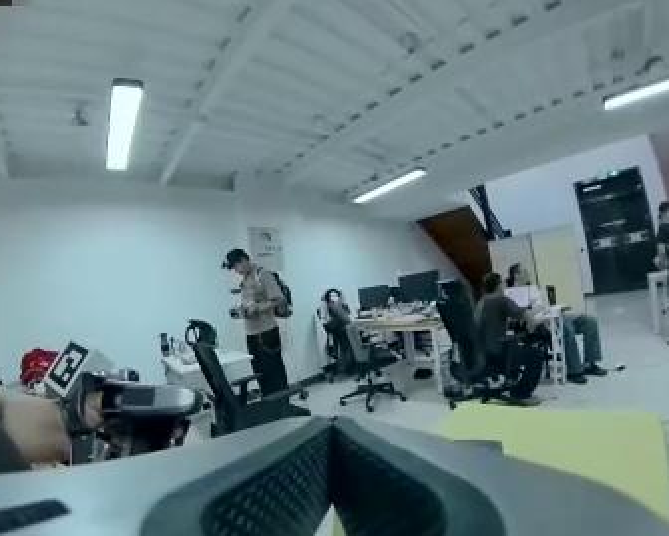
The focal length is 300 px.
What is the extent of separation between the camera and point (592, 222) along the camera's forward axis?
6.304 metres

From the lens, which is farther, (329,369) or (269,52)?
(329,369)

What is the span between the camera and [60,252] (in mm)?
2424

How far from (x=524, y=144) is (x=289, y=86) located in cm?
308.7

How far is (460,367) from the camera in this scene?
219.2 centimetres

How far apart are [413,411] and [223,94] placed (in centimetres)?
321.0

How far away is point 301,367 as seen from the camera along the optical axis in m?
3.859

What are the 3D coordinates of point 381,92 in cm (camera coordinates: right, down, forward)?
(43.3, -161.4, 253.8)

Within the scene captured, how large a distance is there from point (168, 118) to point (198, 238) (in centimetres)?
144.2

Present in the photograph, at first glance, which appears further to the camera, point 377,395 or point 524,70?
point 377,395

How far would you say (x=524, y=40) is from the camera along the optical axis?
1.678 m

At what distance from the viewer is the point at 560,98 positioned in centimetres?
264.3

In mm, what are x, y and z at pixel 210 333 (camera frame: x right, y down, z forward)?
(-725, 381, 1646)

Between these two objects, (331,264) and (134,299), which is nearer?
(134,299)

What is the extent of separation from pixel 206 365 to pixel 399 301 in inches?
111.55

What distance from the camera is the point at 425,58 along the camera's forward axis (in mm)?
2108

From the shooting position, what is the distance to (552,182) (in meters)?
6.485

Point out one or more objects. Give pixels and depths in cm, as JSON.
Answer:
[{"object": "cloth", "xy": [586, 459], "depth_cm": 45.7}]
